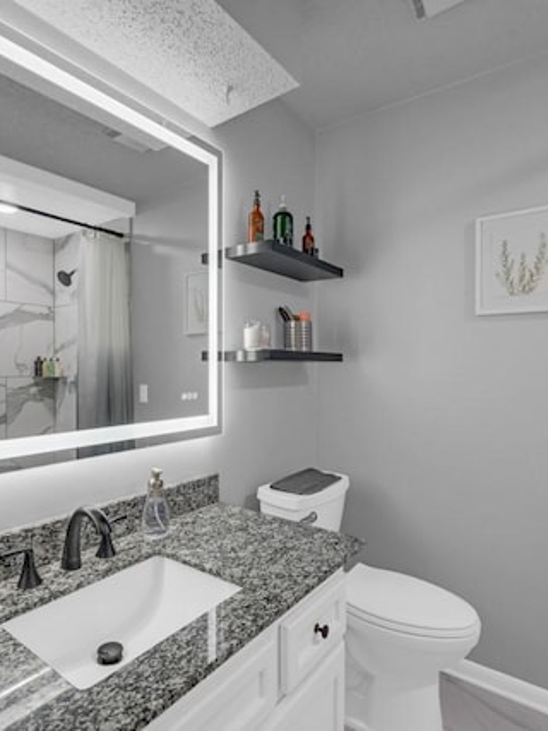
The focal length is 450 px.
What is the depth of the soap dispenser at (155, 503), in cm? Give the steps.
Edges: (155, 467), (155, 539)
Actual size ≈ 20.2 cm
Size in pixels = 539 - 467 = 72 px
Depth = focal length · actual size / size in pixels = 450 · 20.2 / 72 = 126.2 cm
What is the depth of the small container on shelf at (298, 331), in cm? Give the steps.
Edges: (300, 312), (299, 351)
Actual size ≈ 17.0 cm
Size in pixels = √((300 - 299)² + (351 - 312)²) = 39 px
Depth = focal length · actual size / size in pixels = 450 · 17.0 / 39 = 196.2 cm
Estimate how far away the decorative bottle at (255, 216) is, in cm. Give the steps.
Edges: (256, 190), (256, 242)
Actual size ≈ 20.2 cm
Size in pixels = 242 - 190 = 52 px
Depth = focal length · actual size / size in pixels = 450 · 20.2 / 52 = 174.8 cm
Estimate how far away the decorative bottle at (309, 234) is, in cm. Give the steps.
Edges: (305, 217), (314, 256)
Actual size ≈ 17.8 cm
Size in pixels = √((314 - 305)² + (256 - 217)²) = 40 px
Depth = focal length · actual size / size in pixels = 450 · 17.8 / 40 = 200.2 cm
